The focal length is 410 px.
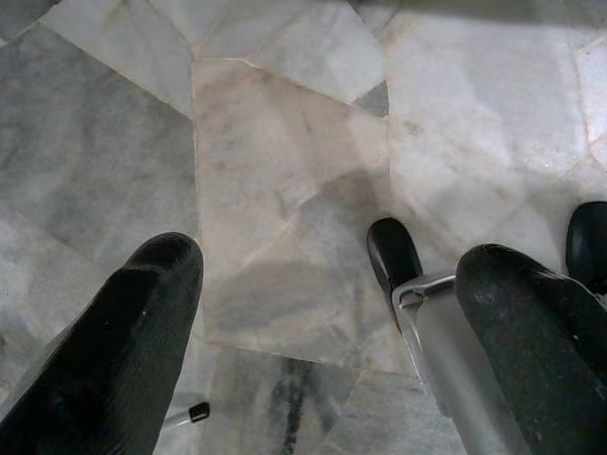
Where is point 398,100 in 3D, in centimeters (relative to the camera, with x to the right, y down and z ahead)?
(14.5, -19.4, 62.6)

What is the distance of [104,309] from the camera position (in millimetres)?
67

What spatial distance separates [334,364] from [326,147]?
0.346 m

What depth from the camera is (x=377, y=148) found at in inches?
25.00

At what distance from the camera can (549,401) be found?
0.070 meters

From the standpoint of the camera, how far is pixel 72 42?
688mm

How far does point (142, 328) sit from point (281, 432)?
2.303ft

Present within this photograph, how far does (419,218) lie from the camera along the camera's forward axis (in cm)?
63.4

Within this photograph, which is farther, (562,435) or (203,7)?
(203,7)

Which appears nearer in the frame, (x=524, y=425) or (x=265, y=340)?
(x=524, y=425)

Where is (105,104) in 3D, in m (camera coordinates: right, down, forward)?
(-0.333, -0.207, 0.687)

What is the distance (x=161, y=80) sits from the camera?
0.672 metres

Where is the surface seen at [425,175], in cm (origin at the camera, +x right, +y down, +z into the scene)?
(18.6, -8.0, 62.8)

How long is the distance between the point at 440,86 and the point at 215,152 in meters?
0.364

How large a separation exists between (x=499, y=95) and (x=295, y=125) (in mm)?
308

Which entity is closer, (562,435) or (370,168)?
(562,435)

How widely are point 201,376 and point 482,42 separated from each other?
690 millimetres

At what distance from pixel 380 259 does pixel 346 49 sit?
325 millimetres

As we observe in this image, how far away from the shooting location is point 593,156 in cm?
59.5

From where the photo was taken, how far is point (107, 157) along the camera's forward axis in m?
0.692

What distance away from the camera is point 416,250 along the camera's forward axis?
2.090 ft
